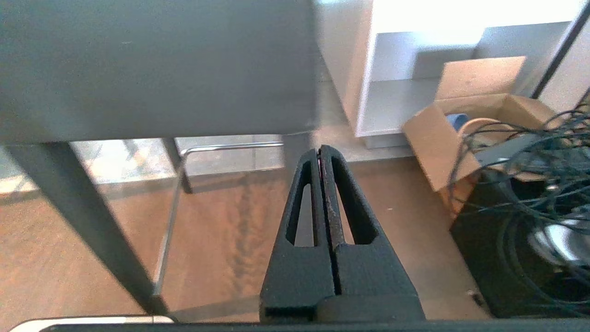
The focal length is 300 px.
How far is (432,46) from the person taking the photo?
1145 millimetres

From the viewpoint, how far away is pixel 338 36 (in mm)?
1109

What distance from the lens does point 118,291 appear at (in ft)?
2.404

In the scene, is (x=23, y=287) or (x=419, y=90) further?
(x=419, y=90)

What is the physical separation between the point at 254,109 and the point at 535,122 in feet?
2.938

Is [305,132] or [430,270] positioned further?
[430,270]

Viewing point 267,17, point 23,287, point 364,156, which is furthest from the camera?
point 364,156

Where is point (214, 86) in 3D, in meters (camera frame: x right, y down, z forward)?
(-0.082, -0.079, 0.289)

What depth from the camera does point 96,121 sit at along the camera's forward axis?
0.309 metres

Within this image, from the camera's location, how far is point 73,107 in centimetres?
29.6

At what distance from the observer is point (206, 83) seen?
28.6cm

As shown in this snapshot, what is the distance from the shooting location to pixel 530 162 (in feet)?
1.966

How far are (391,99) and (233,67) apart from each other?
0.946m

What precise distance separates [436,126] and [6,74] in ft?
2.936

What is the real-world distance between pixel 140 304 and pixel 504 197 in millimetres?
788

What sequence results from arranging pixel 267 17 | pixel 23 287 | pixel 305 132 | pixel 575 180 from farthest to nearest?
1. pixel 23 287
2. pixel 575 180
3. pixel 305 132
4. pixel 267 17

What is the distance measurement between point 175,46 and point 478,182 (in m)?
0.705

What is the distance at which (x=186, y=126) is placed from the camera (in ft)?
1.049

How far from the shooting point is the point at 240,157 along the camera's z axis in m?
1.081

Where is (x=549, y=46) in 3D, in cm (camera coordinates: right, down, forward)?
(73.9, -35.5, 85.6)

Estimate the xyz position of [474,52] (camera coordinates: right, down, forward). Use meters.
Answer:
(0.707, -0.457, 1.169)

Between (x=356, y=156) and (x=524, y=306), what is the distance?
63.2 centimetres
